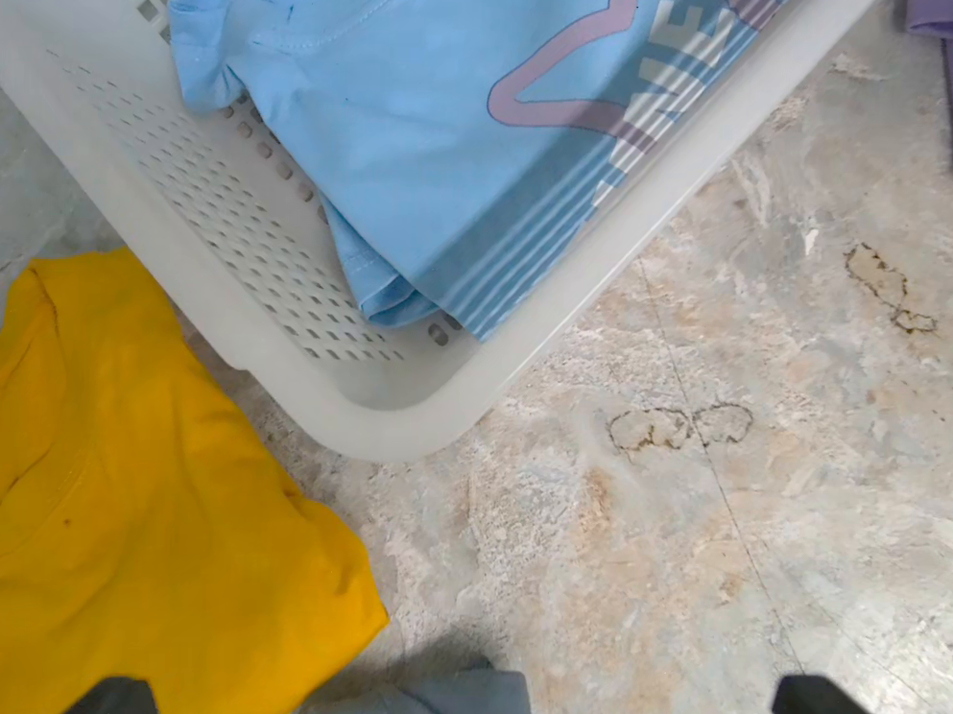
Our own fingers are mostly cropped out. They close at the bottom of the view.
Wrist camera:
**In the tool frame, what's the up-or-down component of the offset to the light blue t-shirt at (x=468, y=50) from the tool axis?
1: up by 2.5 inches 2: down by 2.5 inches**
1

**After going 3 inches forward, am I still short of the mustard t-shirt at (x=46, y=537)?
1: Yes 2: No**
1

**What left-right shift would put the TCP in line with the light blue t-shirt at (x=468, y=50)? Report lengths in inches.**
right by 0.1 inches

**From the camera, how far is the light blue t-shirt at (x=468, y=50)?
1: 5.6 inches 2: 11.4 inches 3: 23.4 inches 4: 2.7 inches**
2

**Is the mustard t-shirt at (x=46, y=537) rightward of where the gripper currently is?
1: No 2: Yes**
1

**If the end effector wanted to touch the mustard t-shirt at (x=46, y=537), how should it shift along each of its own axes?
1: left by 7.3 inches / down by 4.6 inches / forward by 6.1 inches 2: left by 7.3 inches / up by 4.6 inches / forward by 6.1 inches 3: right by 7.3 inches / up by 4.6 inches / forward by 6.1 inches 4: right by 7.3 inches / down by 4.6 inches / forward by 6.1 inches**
1

